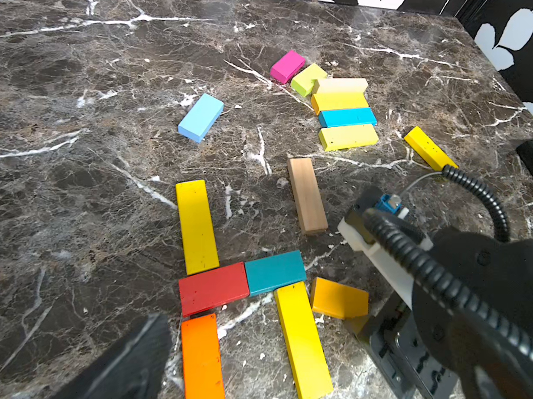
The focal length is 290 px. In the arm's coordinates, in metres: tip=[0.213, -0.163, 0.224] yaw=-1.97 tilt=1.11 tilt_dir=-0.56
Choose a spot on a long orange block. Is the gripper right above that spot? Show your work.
Long orange block: pixel (203, 370)
Where the gripper would land: (233, 359)
Offset right in the picture ≈ -0.024 m
Offset up in the picture ≈ -0.008 m
Picture right, in the arm's axes = (cos(yaw), sin(yaw)) = (cos(-1.97), sin(-1.97)) = (-0.389, -0.921)
Picture up, in the arm's axes = (-sin(yaw), cos(yaw)) = (0.921, -0.389)
Move = offset right × picture right + offset up × picture up = -0.024 × (-0.389, -0.921) + (-0.008) × (0.921, -0.389) = (0.002, 0.025) m
Goal = tip + move = (0.213, -0.163) + (0.002, 0.025) = (0.215, -0.138) m
Distance to move = √(0.002² + 0.025²) = 0.025 m
Lined up (within 0.02 m)? 0.025 ≥ 0.02, so no
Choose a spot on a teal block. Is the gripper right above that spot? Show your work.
Teal block: pixel (275, 271)
Where the gripper would land: (233, 359)
Offset right in the picture ≈ 0.031 m
Offset up in the picture ≈ 0.071 m
Picture right, in the arm's axes = (cos(yaw), sin(yaw)) = (cos(-1.97), sin(-1.97)) = (-0.389, -0.921)
Picture up, in the arm's axes = (-sin(yaw), cos(yaw)) = (0.921, -0.389)
Move = offset right × picture right + offset up × picture up = 0.031 × (-0.389, -0.921) + 0.071 × (0.921, -0.389) = (0.053, -0.056) m
Goal = tip + move = (0.213, -0.163) + (0.053, -0.056) = (0.266, -0.219) m
Distance to move = √(0.053² + (-0.056)²) = 0.077 m
Lined up (within 0.02 m)? 0.077 ≥ 0.02, so no
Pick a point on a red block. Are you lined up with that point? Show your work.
Red block: pixel (212, 288)
Where the gripper would land: (233, 359)
Offset right in the picture ≈ -0.027 m
Offset up in the picture ≈ 0.051 m
Picture right, in the arm's axes = (cos(yaw), sin(yaw)) = (cos(-1.97), sin(-1.97)) = (-0.389, -0.921)
Picture up, in the arm's axes = (-sin(yaw), cos(yaw)) = (0.921, -0.389)
Move = offset right × picture right + offset up × picture up = -0.027 × (-0.389, -0.921) + 0.051 × (0.921, -0.389) = (0.057, 0.005) m
Goal = tip + move = (0.213, -0.163) + (0.057, 0.005) = (0.270, -0.158) m
Distance to move = √(0.057² + 0.005²) = 0.057 m
Lined up (within 0.02 m)? 0.057 ≥ 0.02, so no
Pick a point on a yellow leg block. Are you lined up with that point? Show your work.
Yellow leg block: pixel (303, 342)
Where the gripper would land: (233, 359)
Offset right in the picture ≈ 0.062 m
Offset up in the picture ≈ 0.012 m
Picture right, in the arm's axes = (cos(yaw), sin(yaw)) = (cos(-1.97), sin(-1.97)) = (-0.389, -0.921)
Picture up, in the arm's axes = (-sin(yaw), cos(yaw)) = (0.921, -0.389)
Move = offset right × picture right + offset up × picture up = 0.062 × (-0.389, -0.921) + 0.012 × (0.921, -0.389) = (-0.013, -0.062) m
Goal = tip + move = (0.213, -0.163) + (-0.013, -0.062) = (0.200, -0.225) m
Distance to move = √((-0.013)² + (-0.062)²) = 0.063 m
Lined up (within 0.02 m)? 0.063 ≥ 0.02, so no
